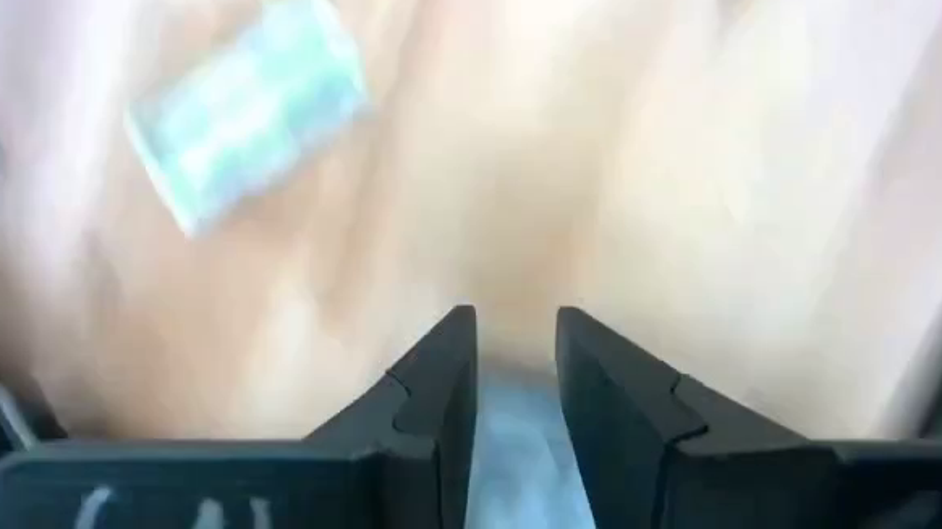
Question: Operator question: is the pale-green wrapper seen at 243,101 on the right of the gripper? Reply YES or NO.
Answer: NO

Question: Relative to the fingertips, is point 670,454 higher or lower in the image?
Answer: lower

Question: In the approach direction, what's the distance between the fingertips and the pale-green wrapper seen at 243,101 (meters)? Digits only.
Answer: 0.103

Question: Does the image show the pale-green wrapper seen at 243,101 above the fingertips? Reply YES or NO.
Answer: YES

